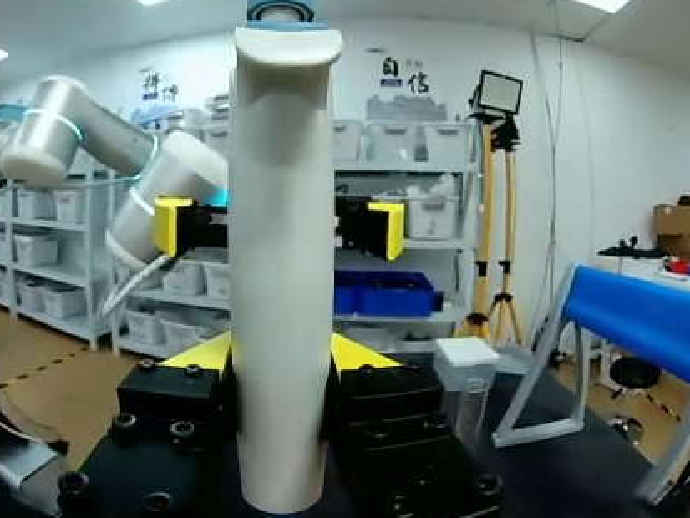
Between the surface at (181, 0) and the surface at (206, 44), the one that comes first in depth is the surface at (181, 0).
Between the surface at (186, 316) and the surface at (446, 164), the object deeper in the scene is the surface at (186, 316).
A straight line from the surface at (206, 44) to the surface at (186, 316) would be 2.18 metres long.
